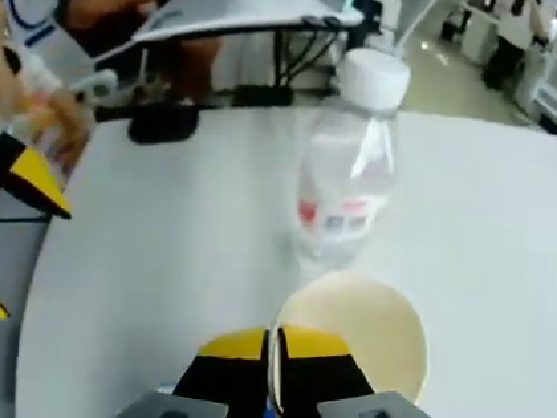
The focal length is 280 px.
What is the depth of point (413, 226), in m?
0.261
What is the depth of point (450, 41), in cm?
293.3
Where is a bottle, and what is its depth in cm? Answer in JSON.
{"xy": [348, 165], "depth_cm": 13.5}
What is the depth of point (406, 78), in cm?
10.6
